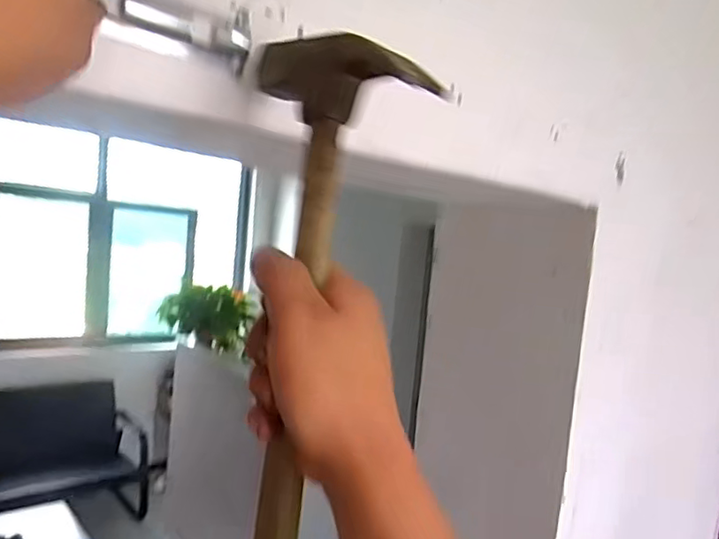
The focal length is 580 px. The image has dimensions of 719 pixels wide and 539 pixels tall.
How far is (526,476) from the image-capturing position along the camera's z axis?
71.9 centimetres

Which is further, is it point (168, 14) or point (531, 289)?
point (531, 289)

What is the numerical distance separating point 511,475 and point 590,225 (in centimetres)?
33.9

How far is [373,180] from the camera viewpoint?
3.513 feet

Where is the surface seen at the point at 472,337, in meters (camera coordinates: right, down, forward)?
(0.163, 0.097, 0.818)

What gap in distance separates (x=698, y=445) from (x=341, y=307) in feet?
3.918

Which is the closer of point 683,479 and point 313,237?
point 313,237

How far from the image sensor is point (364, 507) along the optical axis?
26.4cm

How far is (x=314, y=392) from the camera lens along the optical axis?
0.273 metres

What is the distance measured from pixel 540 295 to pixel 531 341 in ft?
0.201

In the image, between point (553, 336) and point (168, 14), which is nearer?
point (168, 14)

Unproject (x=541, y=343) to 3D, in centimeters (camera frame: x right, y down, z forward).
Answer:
(23.4, 9.5, 72.2)

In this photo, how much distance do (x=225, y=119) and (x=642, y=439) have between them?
1.297 m

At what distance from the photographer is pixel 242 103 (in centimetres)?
38.2

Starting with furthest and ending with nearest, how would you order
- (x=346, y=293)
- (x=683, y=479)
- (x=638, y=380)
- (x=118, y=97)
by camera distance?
(x=638, y=380) → (x=683, y=479) → (x=118, y=97) → (x=346, y=293)

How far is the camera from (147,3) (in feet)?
1.125

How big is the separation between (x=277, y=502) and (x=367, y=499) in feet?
0.233

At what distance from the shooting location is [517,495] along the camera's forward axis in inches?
28.56

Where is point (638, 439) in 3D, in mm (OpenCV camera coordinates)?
(670, 409, 1315)

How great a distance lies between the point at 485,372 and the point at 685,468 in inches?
28.92

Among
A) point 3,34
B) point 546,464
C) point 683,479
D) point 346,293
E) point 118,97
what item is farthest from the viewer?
point 683,479

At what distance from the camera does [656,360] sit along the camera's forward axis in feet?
4.244

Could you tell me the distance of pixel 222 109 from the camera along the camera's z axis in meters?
0.377
